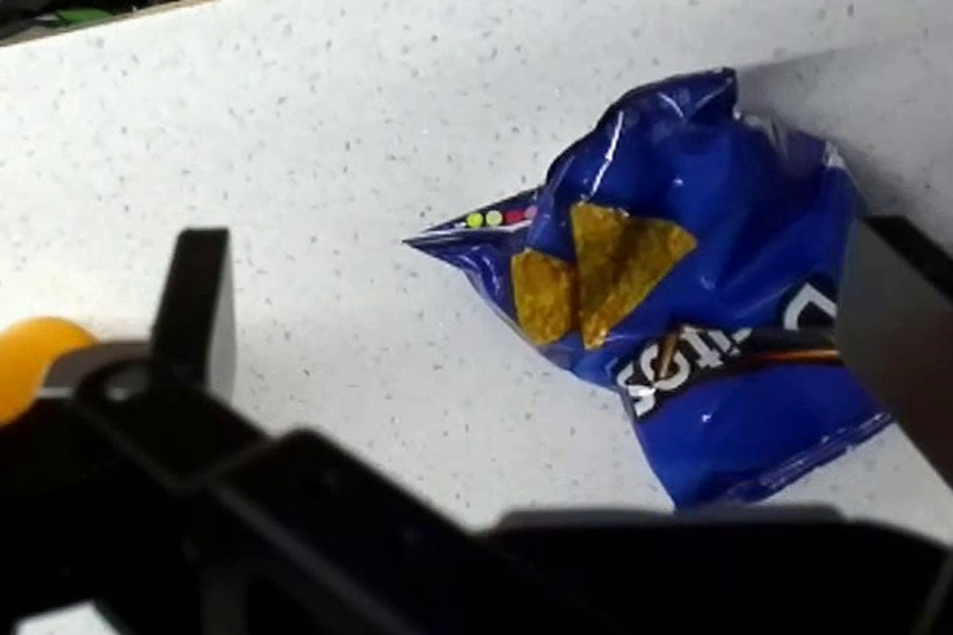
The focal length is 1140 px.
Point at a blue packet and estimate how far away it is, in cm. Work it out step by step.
Location: (656, 265)
Edge pixels: (582, 138), (808, 472)
Apparent size = √((808 - 582)² + (472 - 138)²) = 403 px
Actual size ≈ 12.1 cm
Depth = focal length · actual size / apparent size = 1140 · 12.1 / 403 = 34.2 cm
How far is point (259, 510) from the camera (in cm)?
8.9
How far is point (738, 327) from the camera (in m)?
0.34
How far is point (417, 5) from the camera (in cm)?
38.9
